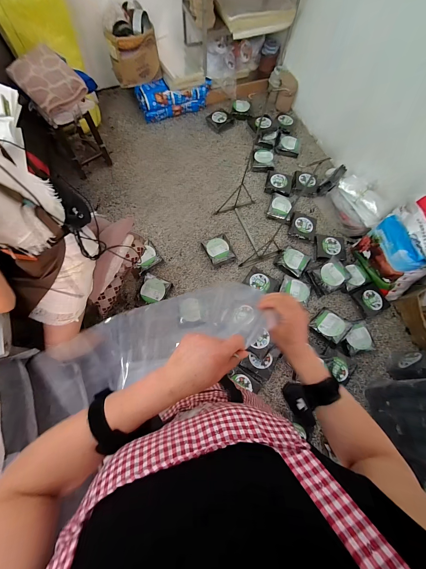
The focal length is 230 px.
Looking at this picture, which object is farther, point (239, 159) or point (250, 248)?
point (239, 159)

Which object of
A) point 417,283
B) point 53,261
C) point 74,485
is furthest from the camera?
point 417,283

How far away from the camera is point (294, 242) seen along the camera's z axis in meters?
1.646

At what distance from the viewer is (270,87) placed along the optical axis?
6.646 ft

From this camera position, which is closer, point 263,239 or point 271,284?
point 271,284

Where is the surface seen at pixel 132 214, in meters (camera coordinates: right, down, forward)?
(-0.586, -0.515, 1.657)

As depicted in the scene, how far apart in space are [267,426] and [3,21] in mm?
2309

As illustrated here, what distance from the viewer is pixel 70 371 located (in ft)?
2.924

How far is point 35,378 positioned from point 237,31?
8.426 feet

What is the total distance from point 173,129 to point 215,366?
2.234 m

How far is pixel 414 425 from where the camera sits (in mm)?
1001

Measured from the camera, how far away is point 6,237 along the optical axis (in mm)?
640

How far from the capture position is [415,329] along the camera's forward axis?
142.4 centimetres

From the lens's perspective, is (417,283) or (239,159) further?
(239,159)

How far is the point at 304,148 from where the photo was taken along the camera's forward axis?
194.4 centimetres

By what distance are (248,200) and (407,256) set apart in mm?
1072

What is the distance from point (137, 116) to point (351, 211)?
1.917m

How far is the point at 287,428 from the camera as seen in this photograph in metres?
0.257

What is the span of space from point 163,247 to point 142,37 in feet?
4.845

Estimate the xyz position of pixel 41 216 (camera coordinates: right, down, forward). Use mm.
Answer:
(-501, -199, 660)

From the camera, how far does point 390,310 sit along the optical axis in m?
1.525

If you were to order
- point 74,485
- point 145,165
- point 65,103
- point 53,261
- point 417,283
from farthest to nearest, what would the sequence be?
point 145,165 > point 417,283 > point 65,103 > point 53,261 > point 74,485

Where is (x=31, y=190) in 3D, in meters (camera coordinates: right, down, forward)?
(-0.516, -0.266, 0.643)
